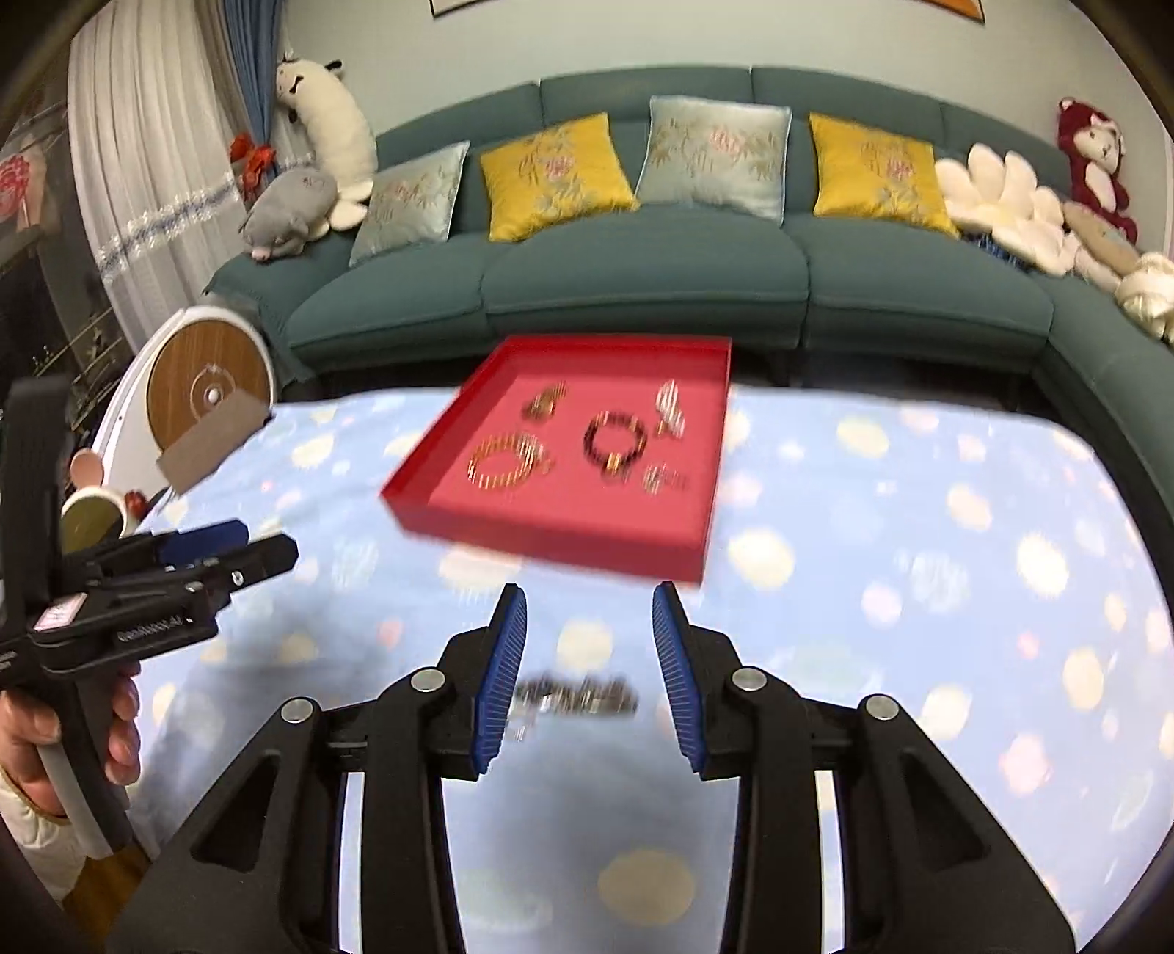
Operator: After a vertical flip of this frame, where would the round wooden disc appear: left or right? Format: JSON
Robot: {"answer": "left"}
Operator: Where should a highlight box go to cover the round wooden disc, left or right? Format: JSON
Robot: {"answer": "left"}
